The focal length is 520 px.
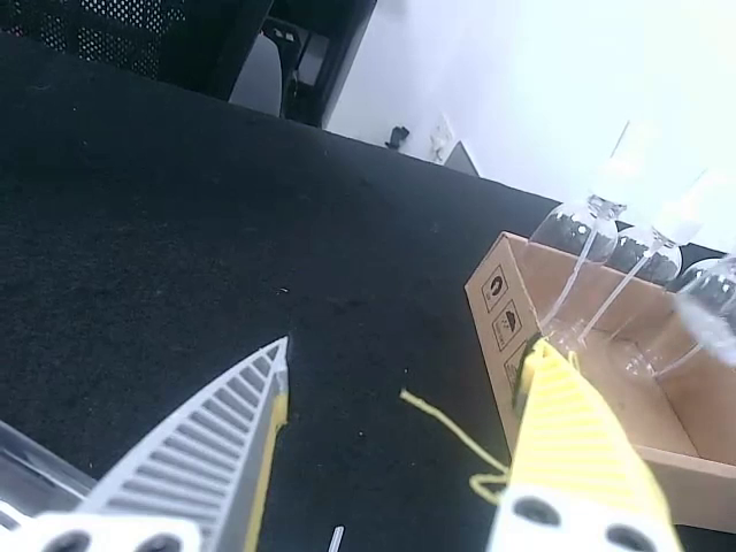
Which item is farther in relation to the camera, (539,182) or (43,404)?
(539,182)

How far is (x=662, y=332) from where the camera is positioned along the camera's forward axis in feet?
1.23

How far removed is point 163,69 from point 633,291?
0.46m

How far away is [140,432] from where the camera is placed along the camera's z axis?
0.21 metres

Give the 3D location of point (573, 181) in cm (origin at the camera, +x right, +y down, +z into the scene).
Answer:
(44.9, -17.9, 107.4)

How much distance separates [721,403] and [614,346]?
0.07 meters

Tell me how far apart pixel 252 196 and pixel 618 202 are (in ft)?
0.77

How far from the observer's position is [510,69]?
4.309 ft

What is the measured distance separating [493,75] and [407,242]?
1.14 meters

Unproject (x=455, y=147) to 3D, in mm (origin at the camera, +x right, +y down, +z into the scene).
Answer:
(299, -354, 1531)

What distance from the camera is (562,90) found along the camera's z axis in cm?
113.1

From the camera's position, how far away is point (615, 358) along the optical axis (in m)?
0.38

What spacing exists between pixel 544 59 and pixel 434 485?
1.17m

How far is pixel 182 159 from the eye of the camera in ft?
1.21

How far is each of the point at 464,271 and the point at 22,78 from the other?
13.63 inches

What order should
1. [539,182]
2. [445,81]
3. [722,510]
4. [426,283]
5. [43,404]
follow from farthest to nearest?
1. [445,81]
2. [539,182]
3. [426,283]
4. [722,510]
5. [43,404]

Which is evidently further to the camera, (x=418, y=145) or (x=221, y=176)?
(x=418, y=145)

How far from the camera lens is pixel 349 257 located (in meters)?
0.36

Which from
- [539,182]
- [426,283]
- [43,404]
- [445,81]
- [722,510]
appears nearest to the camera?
[43,404]

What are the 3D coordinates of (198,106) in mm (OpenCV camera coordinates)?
(-127, -133, 429)

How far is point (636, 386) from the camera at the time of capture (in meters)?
0.37

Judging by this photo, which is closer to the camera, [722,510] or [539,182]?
[722,510]

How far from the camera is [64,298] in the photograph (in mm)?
249
